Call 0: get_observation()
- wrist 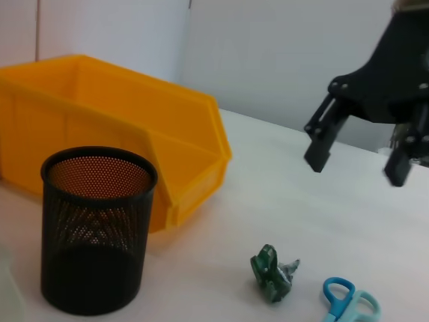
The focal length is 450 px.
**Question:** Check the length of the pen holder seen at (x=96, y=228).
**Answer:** roughly 12.8 cm

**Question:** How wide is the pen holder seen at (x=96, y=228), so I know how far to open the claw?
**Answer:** roughly 7.5 cm

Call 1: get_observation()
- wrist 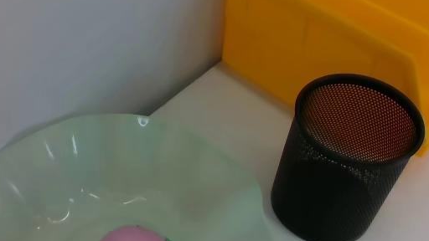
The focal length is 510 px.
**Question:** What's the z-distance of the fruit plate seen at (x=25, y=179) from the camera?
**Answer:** roughly 37.6 cm

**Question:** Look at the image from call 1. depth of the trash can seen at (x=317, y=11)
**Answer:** roughly 39.2 cm

